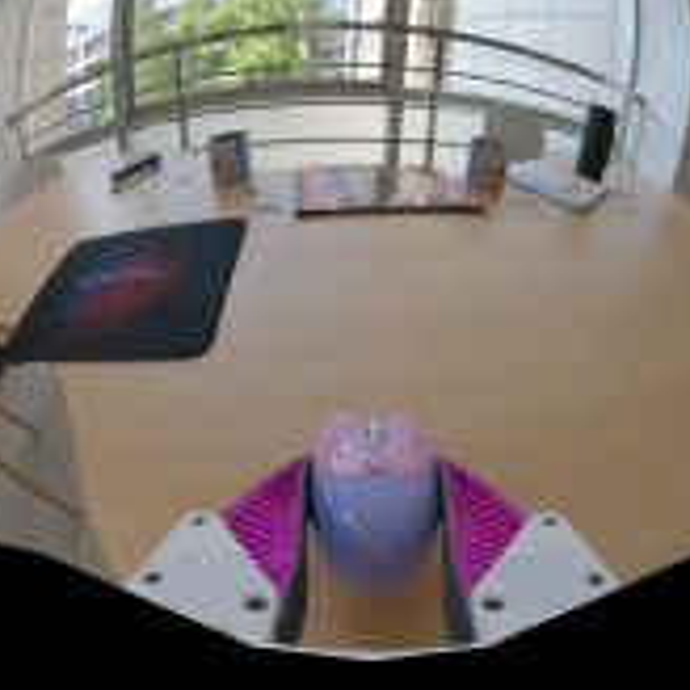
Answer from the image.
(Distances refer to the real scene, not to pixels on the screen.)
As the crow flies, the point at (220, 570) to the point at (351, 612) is 12 cm.
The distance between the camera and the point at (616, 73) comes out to 134 cm.
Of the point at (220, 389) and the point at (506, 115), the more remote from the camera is the point at (506, 115).
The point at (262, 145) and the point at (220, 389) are 181 cm apart.
